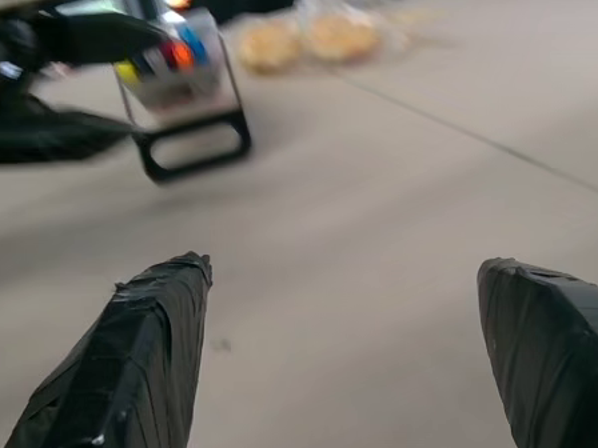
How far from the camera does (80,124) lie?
0.233 meters

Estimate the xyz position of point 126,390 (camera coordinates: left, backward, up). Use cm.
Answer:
(2.0, -5.9, -1.9)

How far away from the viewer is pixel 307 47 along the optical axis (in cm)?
51.3

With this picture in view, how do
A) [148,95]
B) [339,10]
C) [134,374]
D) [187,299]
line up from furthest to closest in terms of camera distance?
[339,10] → [148,95] → [187,299] → [134,374]

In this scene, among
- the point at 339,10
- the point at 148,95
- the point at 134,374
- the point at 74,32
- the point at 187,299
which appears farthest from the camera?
the point at 339,10

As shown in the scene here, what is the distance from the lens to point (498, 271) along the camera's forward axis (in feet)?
0.306

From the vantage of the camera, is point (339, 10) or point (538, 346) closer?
point (538, 346)

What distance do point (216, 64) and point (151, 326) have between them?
312 millimetres

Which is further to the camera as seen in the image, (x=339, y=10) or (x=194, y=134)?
(x=339, y=10)

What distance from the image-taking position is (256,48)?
510 millimetres

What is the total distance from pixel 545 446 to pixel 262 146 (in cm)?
33.3

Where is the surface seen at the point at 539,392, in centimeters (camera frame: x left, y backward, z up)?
(-3.4, -7.4, -2.4)

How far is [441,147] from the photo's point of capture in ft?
1.099

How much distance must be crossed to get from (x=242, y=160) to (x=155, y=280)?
0.292 m

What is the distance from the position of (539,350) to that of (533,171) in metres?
0.242

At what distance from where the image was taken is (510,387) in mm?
84

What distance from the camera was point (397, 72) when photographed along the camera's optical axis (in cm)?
46.1

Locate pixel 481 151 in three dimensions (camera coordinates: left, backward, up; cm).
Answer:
(-11.0, -32.1, 4.4)

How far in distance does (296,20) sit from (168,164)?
0.787ft

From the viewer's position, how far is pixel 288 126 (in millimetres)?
409

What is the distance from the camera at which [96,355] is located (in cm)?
6.3

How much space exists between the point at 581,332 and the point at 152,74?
32.1cm

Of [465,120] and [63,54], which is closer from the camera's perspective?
[63,54]
